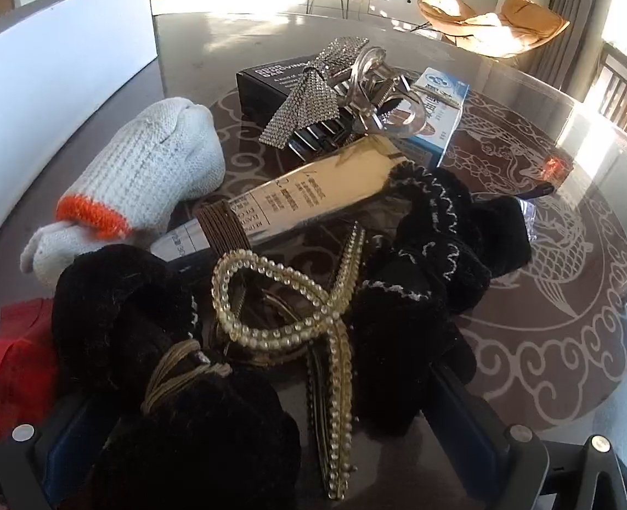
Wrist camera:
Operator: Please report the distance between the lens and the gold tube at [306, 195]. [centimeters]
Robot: 12.7
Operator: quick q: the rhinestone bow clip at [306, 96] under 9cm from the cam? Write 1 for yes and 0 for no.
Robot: 0
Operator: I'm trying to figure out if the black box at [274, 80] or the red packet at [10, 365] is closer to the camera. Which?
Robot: red packet
